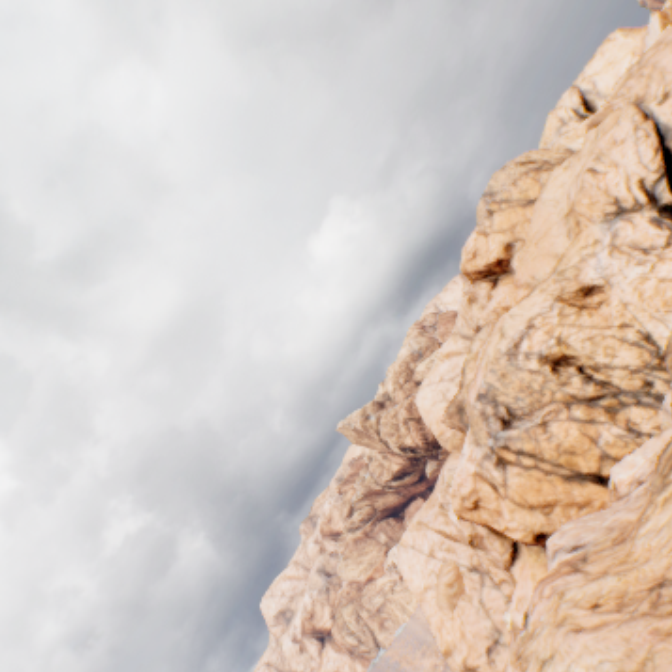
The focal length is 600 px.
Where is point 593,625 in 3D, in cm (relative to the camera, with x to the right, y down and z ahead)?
(1064, 1233, 2664)

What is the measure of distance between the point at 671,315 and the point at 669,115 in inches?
575

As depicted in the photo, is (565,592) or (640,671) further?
(565,592)

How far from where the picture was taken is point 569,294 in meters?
52.6

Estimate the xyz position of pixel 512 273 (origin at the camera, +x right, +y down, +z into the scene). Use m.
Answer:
(19.26, -6.46, 72.61)

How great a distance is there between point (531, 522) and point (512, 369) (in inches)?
505

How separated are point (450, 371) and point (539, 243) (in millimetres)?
24607

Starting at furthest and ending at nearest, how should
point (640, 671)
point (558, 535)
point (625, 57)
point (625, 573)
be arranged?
point (625, 57), point (558, 535), point (625, 573), point (640, 671)

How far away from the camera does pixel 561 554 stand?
116 ft

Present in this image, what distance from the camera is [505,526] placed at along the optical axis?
5445 cm

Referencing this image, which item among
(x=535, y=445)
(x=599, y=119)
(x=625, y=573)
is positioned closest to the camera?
(x=625, y=573)

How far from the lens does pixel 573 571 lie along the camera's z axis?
31.5m

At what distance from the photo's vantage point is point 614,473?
41.2 meters

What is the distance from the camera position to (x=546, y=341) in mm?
50740

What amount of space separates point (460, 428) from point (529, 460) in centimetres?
2002

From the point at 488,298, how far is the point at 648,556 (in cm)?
4686

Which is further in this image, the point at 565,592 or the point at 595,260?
the point at 595,260

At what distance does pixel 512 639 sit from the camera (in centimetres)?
5888

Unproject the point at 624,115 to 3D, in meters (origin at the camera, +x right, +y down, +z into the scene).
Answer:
(21.33, -16.34, 51.64)

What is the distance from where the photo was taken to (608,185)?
5168 centimetres

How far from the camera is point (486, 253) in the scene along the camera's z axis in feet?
242

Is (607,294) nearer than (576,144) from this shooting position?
Yes

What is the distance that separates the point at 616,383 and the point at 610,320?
4870mm
